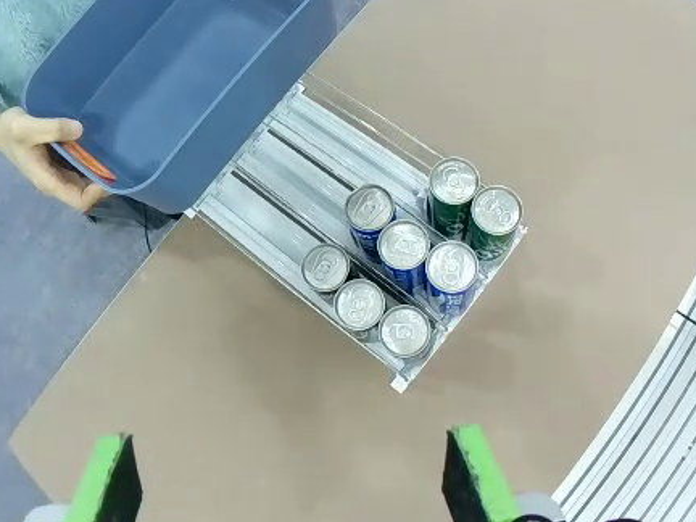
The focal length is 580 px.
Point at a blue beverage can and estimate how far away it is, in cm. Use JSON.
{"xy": [403, 240], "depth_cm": 56.1}
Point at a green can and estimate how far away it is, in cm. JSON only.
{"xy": [453, 176], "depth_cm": 56.8}
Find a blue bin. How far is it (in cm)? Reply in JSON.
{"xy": [210, 26], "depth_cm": 64.4}
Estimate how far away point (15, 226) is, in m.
1.931
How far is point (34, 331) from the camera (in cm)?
180.2
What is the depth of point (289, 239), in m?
0.738
